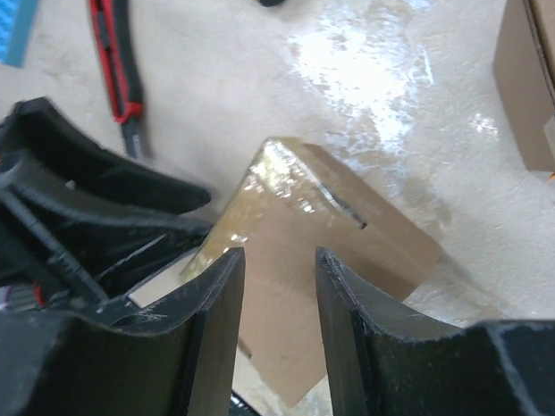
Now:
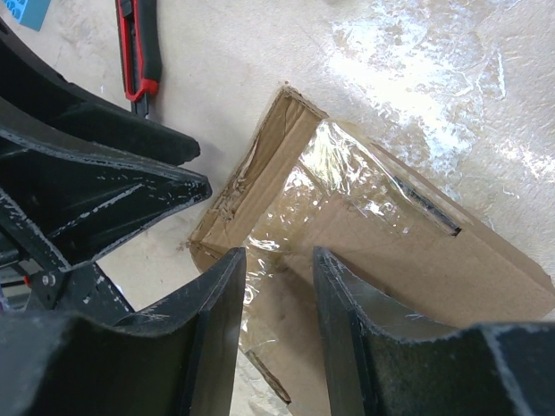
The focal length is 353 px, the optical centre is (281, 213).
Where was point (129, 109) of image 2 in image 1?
[118, 132]
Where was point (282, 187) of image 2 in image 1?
moved
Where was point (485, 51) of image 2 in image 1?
[413, 49]
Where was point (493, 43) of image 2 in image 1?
[418, 42]
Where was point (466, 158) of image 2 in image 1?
[409, 138]
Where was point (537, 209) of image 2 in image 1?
[469, 173]
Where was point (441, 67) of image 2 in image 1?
[380, 66]
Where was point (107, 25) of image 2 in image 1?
[87, 57]
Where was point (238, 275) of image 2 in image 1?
on the gripper
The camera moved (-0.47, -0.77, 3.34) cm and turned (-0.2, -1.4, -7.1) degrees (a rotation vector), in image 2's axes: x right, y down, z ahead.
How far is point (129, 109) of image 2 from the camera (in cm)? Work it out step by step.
Match in image 1: (118, 132)
Lens distortion: small
Corrected for the turn = (118, 132) rotated by (0.2, 1.4, 7.1) degrees = (139, 113)
Parallax in x = 139 - 129 = 10 px
Pixels from centre = 139 - 281 = -142 px
Depth = (focal length * move right - pixels from centre * move ahead) / parallax = (353 * (-0.47) - (-142) * 3.34) / 10 = (-165.91 - (-474.28)) / 10 = 308.37 / 10 = 30.8 cm
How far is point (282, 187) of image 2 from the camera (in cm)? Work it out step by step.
Match in image 1: it moved, so can't triangulate
Estimated depth ≈ 15.6 cm
